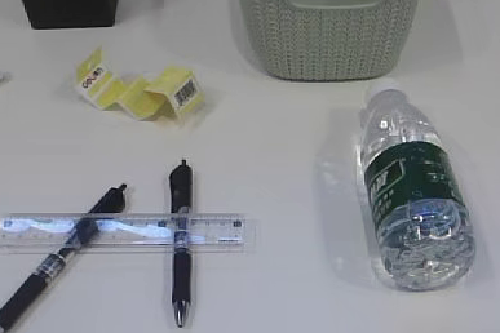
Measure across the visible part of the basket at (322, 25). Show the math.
Actual size ≈ 13.4 cm
Edge pixels: (246, 24), (410, 24)
Size in pixels = 410 − 246 = 164 px
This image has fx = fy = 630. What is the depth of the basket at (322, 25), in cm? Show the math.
Distance from the camera = focal length × actual size / size in pixels = 630 × 13.4 / 164 = 51.5 cm
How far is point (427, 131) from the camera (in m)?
0.44
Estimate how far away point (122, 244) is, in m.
0.43
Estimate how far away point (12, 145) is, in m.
0.49
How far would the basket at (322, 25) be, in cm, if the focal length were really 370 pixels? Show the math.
Distance from the camera = focal length × actual size / size in pixels = 370 × 13.4 / 164 = 30.2 cm
